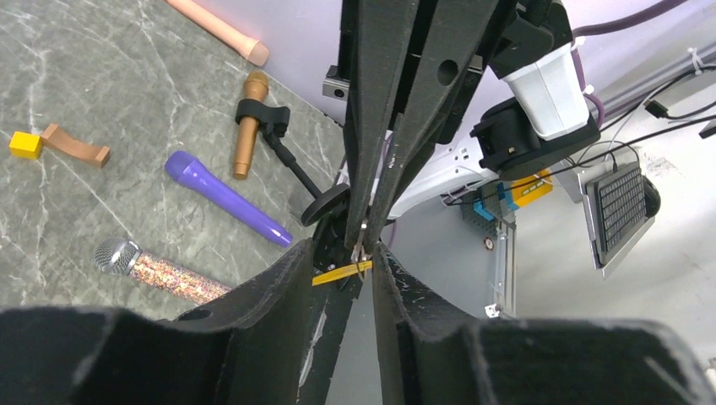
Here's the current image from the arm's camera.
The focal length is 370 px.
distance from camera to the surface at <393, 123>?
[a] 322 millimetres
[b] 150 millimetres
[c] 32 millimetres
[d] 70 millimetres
[b] 150 millimetres

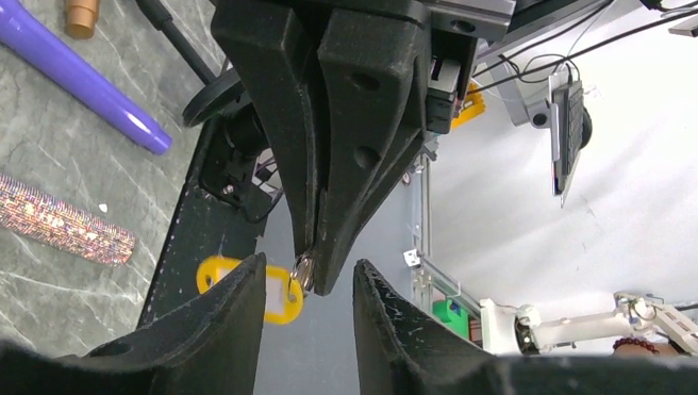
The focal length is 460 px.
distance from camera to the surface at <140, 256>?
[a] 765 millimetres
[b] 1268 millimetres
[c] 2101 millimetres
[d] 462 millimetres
[d] 462 millimetres

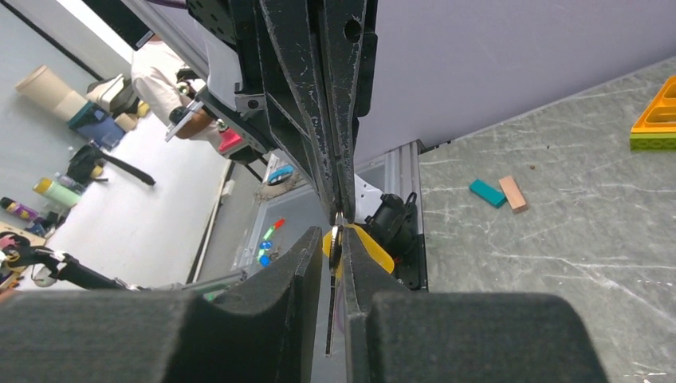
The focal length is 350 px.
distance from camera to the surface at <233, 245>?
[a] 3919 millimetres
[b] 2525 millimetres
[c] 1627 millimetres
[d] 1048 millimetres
[b] 2525 millimetres

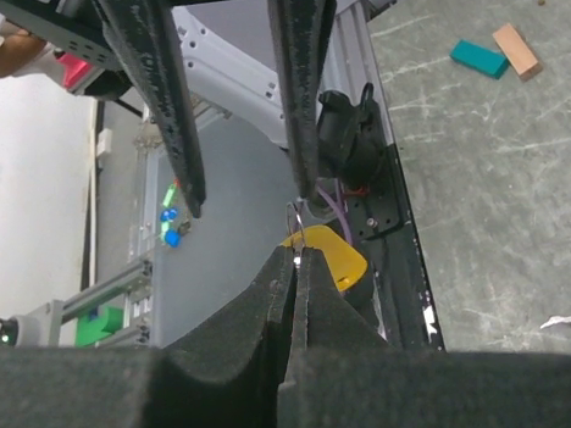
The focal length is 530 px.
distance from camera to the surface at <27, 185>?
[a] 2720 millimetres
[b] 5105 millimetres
[a] 2720 millimetres

